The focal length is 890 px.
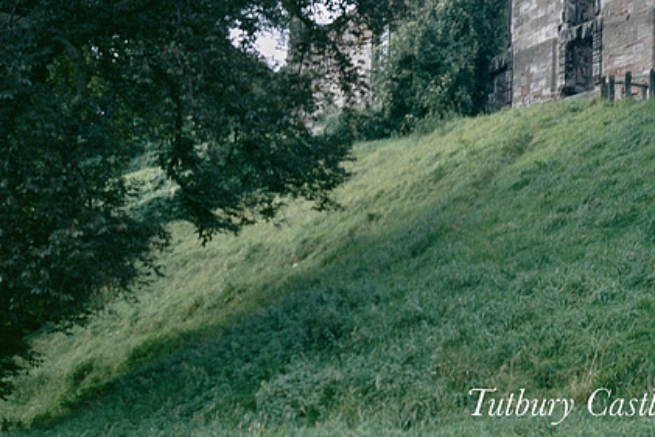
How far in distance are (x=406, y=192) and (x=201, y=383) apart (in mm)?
9378

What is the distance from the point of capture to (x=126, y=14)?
1458cm

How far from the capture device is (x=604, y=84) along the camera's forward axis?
76.4ft

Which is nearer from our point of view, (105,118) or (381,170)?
(105,118)

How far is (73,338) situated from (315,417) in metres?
12.8

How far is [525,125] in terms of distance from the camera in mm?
23721

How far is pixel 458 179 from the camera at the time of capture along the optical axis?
2086 centimetres

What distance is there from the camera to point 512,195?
58.2 feet

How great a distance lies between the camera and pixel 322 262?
19093 millimetres

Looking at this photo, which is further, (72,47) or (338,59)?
(338,59)

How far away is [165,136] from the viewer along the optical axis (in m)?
15.8

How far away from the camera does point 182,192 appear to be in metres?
16.3

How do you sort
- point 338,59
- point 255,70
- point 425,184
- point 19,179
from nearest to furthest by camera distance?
1. point 19,179
2. point 255,70
3. point 338,59
4. point 425,184

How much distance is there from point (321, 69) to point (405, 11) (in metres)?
2.21

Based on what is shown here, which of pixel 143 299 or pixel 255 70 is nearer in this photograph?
pixel 255 70

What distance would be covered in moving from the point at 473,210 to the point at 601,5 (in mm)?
14298

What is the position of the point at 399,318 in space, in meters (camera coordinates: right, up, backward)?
(1.08, -1.50, -13.42)

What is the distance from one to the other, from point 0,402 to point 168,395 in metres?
7.73

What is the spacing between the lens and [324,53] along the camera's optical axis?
59.9 feet

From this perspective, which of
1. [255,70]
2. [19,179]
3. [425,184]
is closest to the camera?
[19,179]

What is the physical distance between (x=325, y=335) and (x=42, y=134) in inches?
205

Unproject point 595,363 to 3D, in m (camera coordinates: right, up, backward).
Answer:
(3.14, -1.69, -10.44)

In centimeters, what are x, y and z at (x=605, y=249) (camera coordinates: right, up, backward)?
(420, -47, -1334)
